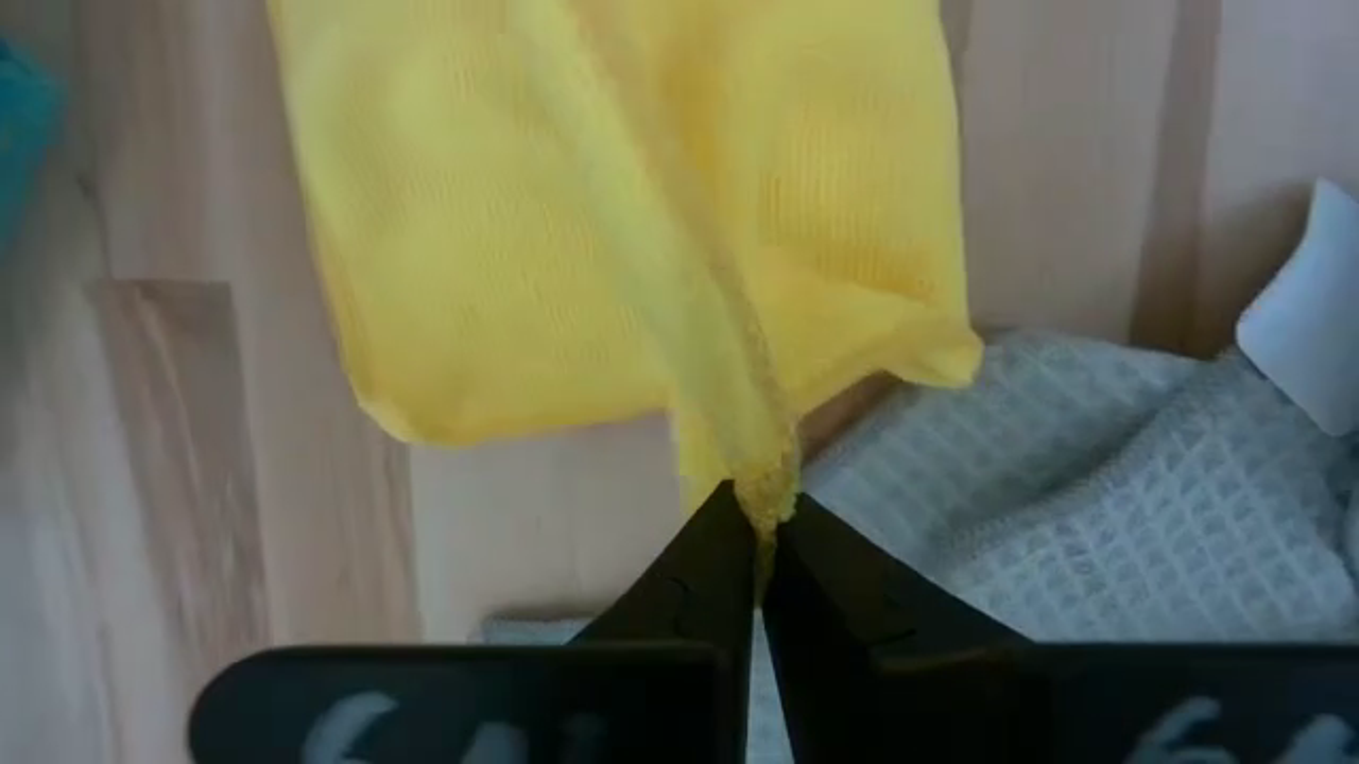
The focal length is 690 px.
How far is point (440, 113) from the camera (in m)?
0.147
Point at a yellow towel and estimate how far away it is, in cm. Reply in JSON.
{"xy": [559, 255], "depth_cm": 14.9}
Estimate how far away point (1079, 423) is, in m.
0.146
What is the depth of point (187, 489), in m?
0.184
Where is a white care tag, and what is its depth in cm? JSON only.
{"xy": [1300, 321], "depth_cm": 13.8}
